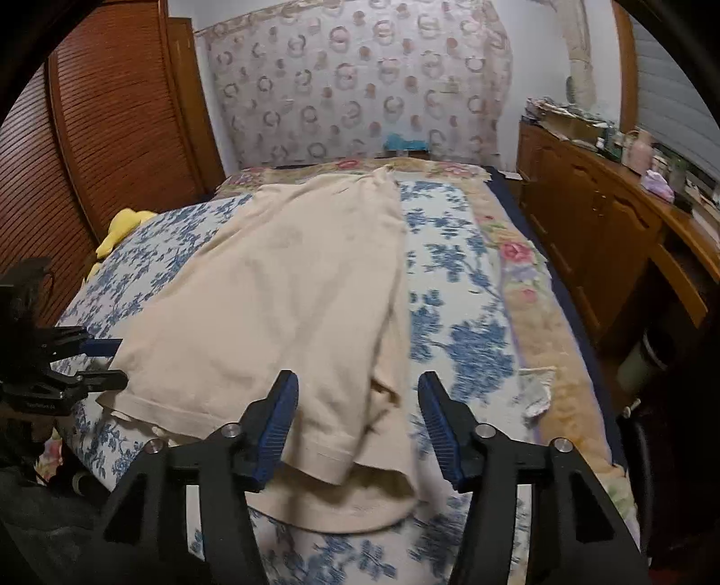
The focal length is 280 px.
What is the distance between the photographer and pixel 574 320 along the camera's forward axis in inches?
21.70

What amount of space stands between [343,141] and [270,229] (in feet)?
6.441

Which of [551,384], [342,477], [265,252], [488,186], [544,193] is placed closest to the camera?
[342,477]

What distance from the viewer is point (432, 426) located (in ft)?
0.320

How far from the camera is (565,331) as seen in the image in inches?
20.85

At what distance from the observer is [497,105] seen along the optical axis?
142.2 centimetres

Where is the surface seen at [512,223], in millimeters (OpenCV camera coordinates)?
(542, -309, 862)

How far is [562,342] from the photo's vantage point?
0.512 metres

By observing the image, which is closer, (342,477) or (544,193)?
(342,477)

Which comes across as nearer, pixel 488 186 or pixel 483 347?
pixel 483 347

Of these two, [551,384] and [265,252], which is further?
[551,384]

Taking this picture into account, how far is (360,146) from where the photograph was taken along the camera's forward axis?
186.7 centimetres

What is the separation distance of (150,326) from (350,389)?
7.22 inches

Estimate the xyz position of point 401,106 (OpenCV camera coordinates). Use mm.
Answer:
(309, -1430, 1604)

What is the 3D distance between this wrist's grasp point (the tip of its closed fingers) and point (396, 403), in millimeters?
31

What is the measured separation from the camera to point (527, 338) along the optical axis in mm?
530

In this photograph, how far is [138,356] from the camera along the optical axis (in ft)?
0.582

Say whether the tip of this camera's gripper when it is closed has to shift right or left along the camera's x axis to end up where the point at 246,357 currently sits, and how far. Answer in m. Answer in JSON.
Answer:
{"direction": "left", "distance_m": 0.071}

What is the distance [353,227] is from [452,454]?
0.234 meters

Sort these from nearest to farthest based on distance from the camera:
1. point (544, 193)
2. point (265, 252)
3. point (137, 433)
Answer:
point (137, 433)
point (265, 252)
point (544, 193)

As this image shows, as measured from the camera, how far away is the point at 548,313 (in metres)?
0.568

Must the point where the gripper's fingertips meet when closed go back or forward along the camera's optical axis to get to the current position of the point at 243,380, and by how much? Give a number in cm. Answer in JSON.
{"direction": "forward", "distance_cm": 3.1}

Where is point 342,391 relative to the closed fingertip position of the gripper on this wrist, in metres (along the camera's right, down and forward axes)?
(-0.008, 0.003, 0.011)

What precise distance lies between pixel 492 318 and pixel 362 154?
2.078 metres

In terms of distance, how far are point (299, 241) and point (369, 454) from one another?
7.81 inches

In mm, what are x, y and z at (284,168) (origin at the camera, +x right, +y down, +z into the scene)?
(-429, -852, 1511)

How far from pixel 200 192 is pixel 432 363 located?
1.543m
